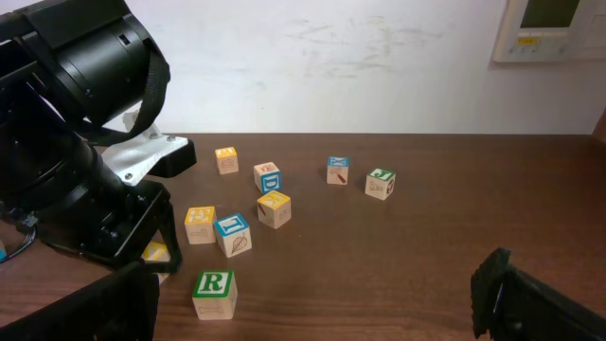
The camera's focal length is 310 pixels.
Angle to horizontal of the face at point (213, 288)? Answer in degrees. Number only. 1
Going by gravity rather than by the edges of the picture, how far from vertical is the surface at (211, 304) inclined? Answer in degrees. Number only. 0
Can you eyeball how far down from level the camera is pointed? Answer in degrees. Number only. 30
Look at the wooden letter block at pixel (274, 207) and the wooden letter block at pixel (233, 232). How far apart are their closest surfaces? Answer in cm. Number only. 3.4
